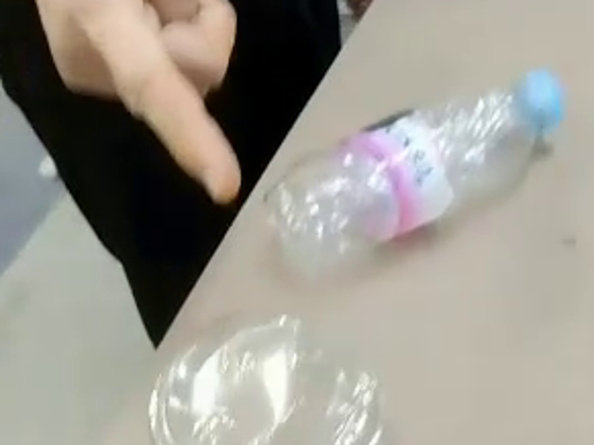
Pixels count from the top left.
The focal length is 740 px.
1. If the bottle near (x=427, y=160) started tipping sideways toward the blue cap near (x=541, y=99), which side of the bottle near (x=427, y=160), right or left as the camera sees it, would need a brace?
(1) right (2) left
(1)
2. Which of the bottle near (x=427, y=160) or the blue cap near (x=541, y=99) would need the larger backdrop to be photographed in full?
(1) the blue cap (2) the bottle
(2)
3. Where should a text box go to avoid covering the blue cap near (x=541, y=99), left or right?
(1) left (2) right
(1)
